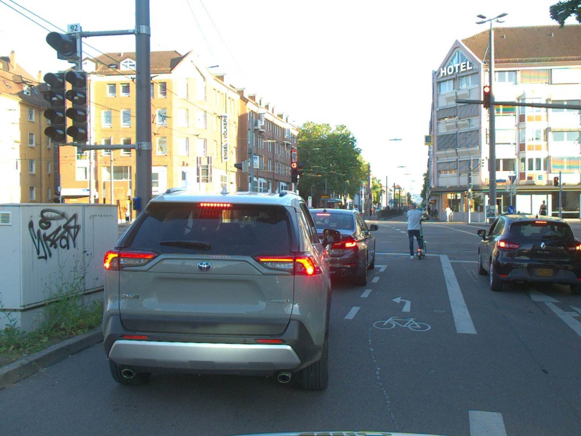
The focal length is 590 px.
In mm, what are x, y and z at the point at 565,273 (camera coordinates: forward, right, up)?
(10504, 5010, -963)

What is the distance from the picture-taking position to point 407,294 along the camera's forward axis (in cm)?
1069

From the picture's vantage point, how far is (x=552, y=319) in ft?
27.5

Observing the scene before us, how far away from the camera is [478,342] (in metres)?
6.95

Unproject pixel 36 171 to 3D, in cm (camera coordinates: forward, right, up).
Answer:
(7887, -3348, 583)

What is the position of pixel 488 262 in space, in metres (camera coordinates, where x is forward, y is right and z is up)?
(12.89, 4.40, -0.94)

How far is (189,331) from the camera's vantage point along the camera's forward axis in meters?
4.24

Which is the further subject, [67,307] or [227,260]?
[67,307]

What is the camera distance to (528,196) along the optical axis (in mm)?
63224

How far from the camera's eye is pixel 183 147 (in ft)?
260

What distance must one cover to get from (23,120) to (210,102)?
24334 millimetres

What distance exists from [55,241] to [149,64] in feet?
12.9

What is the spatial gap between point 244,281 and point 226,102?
2976 inches

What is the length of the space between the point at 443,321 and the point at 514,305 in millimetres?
2173

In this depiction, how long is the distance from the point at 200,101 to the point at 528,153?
127ft

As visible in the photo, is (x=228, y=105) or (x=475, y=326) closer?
(x=475, y=326)

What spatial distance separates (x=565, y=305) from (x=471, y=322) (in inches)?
97.7

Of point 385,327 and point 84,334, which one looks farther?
point 385,327

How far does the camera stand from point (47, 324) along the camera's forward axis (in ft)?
21.1

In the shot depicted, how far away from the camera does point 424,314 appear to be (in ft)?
28.5

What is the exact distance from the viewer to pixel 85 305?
736 cm

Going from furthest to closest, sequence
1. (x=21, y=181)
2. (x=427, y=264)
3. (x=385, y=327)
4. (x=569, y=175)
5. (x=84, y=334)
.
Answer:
(x=21, y=181) → (x=569, y=175) → (x=427, y=264) → (x=385, y=327) → (x=84, y=334)

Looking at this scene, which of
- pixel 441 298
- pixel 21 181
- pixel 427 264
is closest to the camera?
pixel 441 298
